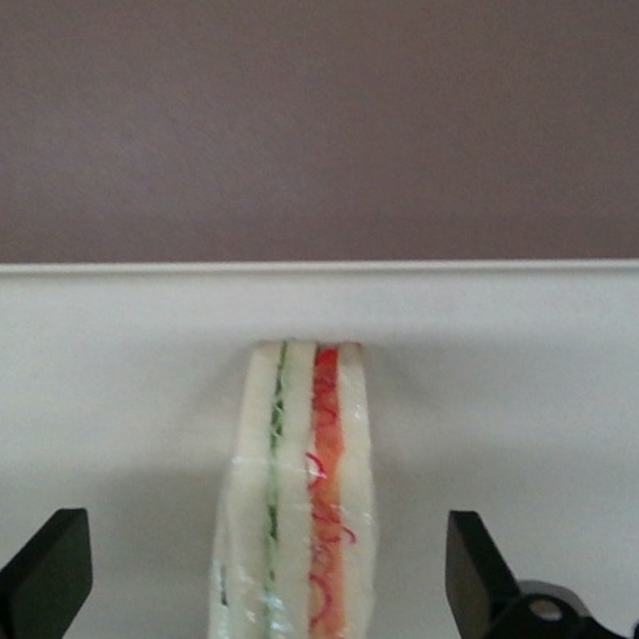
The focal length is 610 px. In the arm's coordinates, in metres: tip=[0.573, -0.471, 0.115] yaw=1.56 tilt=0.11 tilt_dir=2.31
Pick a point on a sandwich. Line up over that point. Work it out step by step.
Sandwich: pixel (296, 522)
Going straight down, the gripper lands at: (271, 467)
Offset right in the picture ≈ 0.008 m
Offset up in the picture ≈ -0.017 m
Picture right, in the arm's axes = (cos(yaw), sin(yaw)) = (cos(1.56), sin(1.56)) = (0.011, 1.000)
Picture up, in the arm's axes = (-sin(yaw), cos(yaw)) = (-1.000, 0.011)
Move = offset right × picture right + offset up × picture up = 0.008 × (0.011, 1.000) + (-0.017) × (-1.000, 0.011) = (0.017, 0.008) m
New position = tip + move = (0.573, -0.471) + (0.017, 0.008) = (0.590, -0.463) m
Distance to move = √(0.017² + 0.008²) = 0.019 m
Lined up before the move (within 0.02 m)? 0.019 < 0.02, so yes
